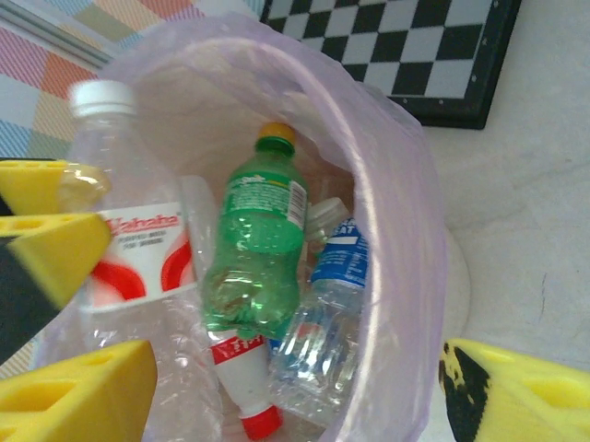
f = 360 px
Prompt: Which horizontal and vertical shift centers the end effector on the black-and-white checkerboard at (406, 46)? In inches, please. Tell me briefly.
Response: Correction is 5.1 in to the right and 2.8 in up.

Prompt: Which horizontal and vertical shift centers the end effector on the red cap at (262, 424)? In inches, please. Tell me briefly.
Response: Correction is 0.9 in to the left and 6.9 in down.

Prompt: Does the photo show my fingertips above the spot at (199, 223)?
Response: No.

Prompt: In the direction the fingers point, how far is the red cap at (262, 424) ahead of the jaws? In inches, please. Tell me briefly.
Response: Looks like 4.0 in.

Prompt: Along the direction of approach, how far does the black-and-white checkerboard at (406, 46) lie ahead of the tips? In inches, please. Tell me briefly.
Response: 15.5 in or so.

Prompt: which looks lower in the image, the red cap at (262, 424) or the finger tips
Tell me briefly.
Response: In the image, the red cap at (262, 424) appears lower than the finger tips.

